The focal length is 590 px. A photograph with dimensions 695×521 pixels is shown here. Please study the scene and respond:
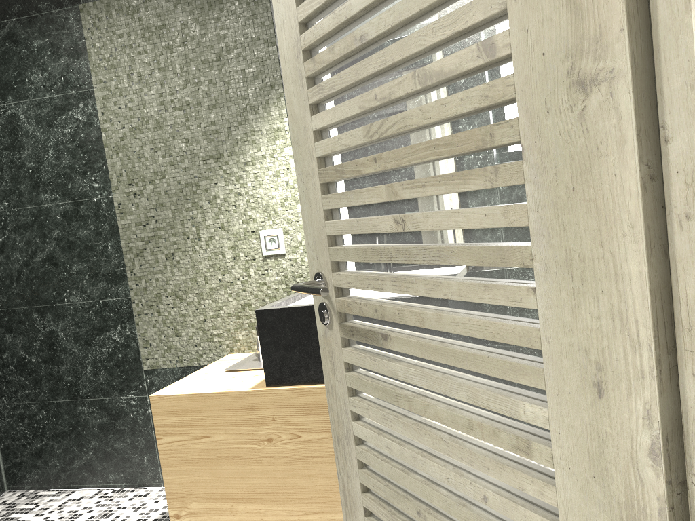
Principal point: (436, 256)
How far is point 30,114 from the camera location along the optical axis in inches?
126

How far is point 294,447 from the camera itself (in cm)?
240

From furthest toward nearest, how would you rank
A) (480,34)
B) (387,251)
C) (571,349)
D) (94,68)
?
(94,68) → (387,251) → (480,34) → (571,349)

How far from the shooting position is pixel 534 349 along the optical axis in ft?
3.21

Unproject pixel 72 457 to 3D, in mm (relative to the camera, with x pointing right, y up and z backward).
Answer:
(-2084, -1153, -3392)

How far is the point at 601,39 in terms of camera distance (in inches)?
29.9

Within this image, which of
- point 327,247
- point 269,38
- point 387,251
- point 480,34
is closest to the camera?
point 480,34

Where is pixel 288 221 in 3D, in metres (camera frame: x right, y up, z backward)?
(-0.75, 0.17, -2.98)

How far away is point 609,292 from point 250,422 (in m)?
2.00

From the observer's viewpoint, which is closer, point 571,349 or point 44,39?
point 571,349

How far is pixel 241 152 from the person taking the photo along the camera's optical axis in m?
2.99

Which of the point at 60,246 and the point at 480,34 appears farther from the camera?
the point at 60,246

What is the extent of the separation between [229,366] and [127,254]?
939 millimetres

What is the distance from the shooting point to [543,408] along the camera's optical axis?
0.95 metres

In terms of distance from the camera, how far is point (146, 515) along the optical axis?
299 cm

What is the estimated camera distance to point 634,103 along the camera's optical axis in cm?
74

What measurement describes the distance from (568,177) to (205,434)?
2.17 meters

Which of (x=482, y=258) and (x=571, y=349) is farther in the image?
(x=482, y=258)

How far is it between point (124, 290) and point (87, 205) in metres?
0.49

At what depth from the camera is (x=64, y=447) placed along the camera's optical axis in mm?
3393

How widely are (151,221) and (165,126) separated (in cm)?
50

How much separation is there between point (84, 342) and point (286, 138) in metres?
1.65

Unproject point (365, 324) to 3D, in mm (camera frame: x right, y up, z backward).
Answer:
(-174, -168, -1450)
